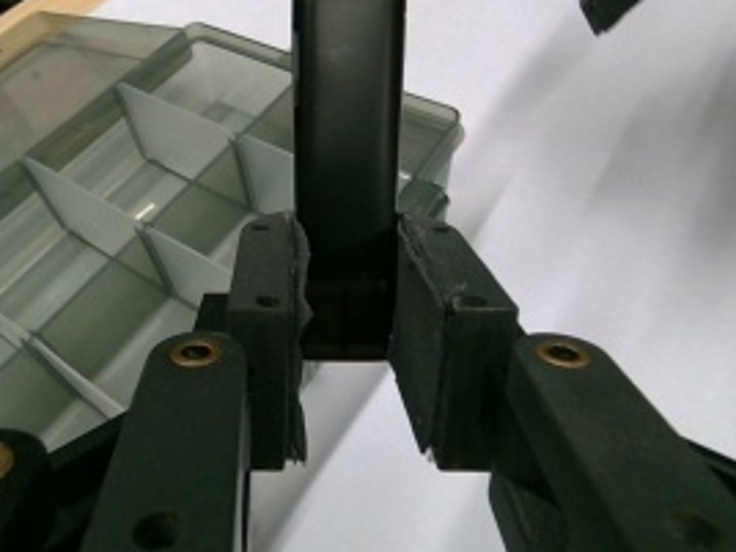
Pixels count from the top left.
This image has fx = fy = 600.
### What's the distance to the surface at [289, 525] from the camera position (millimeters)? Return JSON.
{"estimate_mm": 174}

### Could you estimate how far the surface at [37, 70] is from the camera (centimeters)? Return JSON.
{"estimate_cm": 30.1}

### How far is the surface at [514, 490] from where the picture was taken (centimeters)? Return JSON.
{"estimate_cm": 7.6}

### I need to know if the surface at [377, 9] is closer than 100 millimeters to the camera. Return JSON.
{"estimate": true}

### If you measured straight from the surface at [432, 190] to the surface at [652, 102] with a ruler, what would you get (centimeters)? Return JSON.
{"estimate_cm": 13.5}

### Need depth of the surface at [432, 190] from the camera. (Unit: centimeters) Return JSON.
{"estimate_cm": 20.3}

